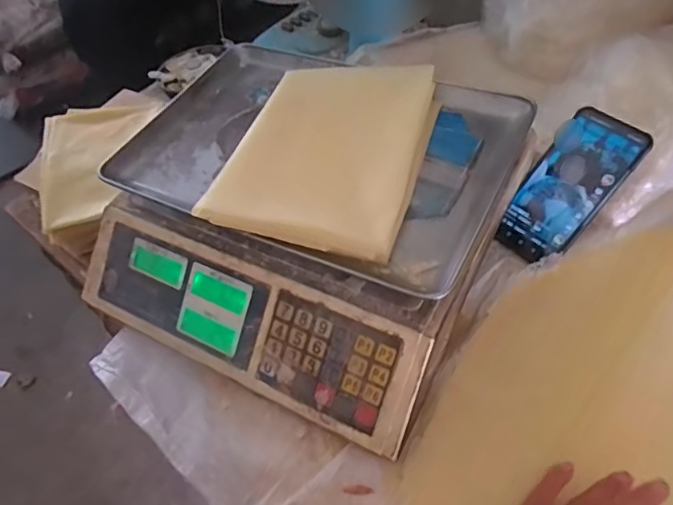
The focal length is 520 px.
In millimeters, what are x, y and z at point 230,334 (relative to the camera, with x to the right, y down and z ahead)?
(-88, 68, 432)

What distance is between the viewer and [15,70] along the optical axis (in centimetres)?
137.1

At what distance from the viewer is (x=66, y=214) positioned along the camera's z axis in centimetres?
62.0

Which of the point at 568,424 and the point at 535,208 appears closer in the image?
the point at 568,424

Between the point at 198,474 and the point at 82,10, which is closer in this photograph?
the point at 198,474

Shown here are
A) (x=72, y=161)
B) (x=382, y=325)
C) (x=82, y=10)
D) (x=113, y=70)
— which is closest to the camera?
(x=382, y=325)

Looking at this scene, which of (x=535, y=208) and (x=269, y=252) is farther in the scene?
(x=535, y=208)

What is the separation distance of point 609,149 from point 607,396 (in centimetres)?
22.8

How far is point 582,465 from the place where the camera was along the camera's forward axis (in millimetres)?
391

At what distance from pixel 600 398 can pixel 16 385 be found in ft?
3.435

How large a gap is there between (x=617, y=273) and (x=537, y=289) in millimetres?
76

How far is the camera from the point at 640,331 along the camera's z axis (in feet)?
1.471

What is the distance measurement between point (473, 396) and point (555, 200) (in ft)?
0.693

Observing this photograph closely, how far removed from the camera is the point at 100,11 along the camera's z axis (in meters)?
1.077

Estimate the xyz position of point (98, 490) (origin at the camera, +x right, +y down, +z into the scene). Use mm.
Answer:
(-409, 409, 898)

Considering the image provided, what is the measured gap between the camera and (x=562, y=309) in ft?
1.530

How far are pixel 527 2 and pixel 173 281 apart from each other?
0.518 metres

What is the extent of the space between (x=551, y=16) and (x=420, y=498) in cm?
55.9

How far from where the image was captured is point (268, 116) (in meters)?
0.472

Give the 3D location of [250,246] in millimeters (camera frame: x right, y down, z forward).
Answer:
(-73, -5, 441)

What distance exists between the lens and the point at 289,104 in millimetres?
483

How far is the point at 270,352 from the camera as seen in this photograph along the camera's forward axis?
1.368 ft

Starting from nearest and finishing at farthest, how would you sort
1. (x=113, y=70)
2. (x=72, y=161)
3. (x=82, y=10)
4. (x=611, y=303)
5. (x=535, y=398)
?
(x=535, y=398), (x=611, y=303), (x=72, y=161), (x=82, y=10), (x=113, y=70)
